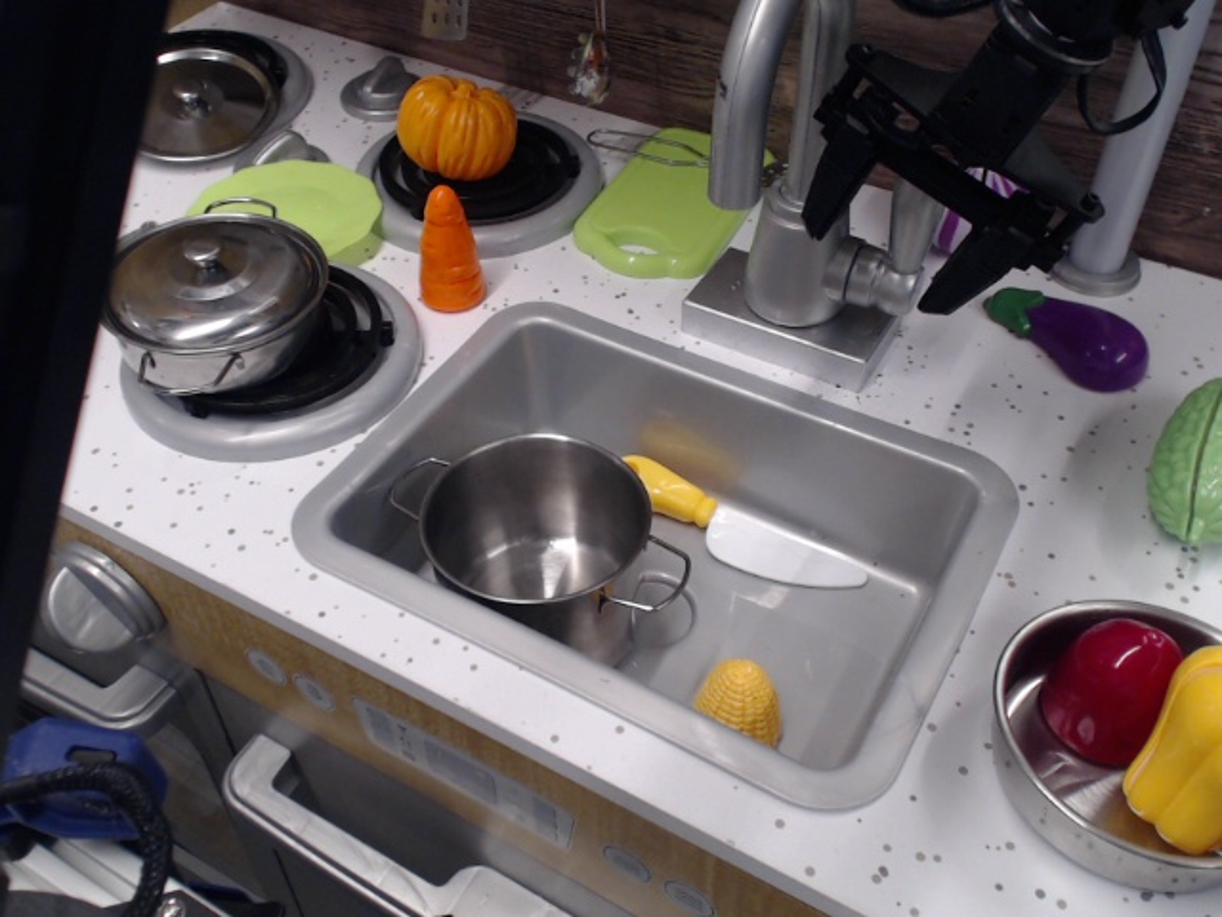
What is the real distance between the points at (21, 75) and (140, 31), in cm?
1.5
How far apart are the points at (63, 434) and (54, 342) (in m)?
0.01
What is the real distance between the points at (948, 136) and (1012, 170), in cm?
2.5
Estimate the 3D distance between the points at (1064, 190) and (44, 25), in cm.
34.5
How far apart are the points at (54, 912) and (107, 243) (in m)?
0.19
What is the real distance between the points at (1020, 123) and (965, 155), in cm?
2.1
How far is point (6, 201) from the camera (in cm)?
13.8
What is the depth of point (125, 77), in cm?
14.0
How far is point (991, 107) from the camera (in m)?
0.38
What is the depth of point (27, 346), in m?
0.15
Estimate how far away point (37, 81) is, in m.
0.13
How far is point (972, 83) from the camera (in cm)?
37.7
